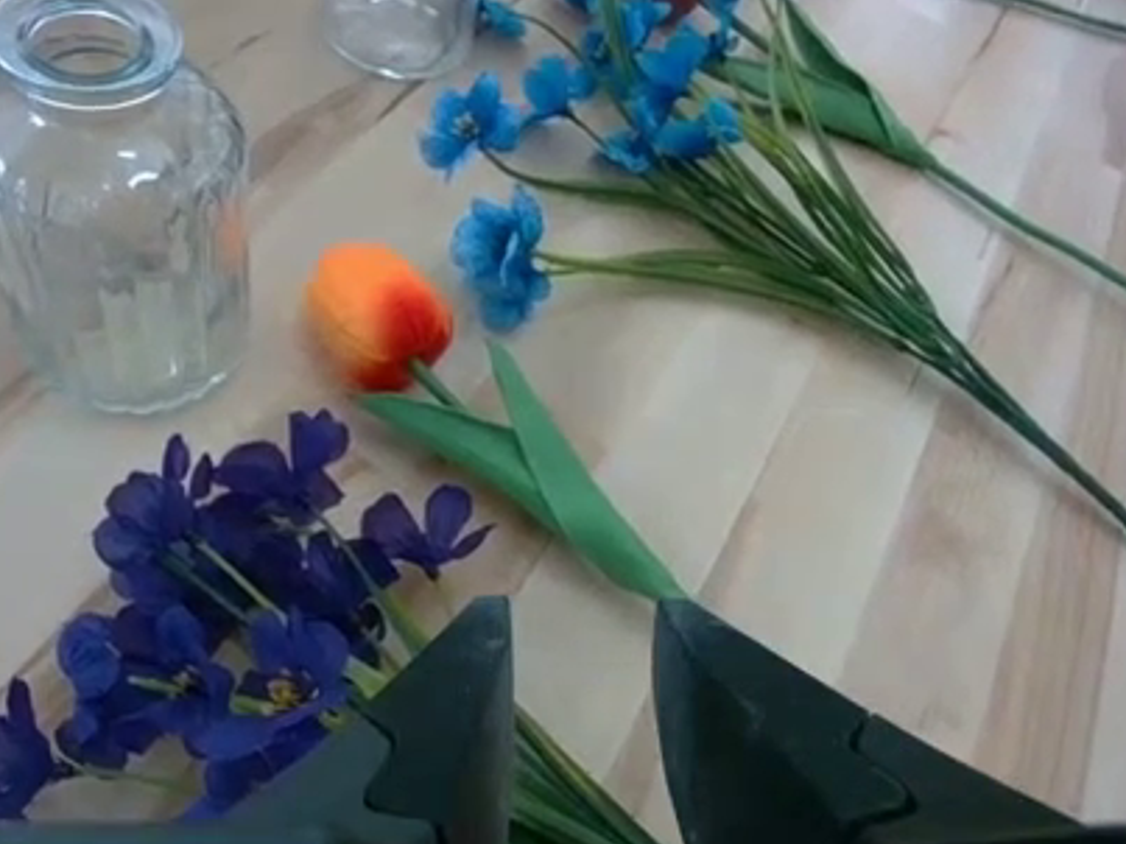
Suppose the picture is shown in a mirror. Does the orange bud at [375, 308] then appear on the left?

No.

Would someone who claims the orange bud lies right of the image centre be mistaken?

Yes.

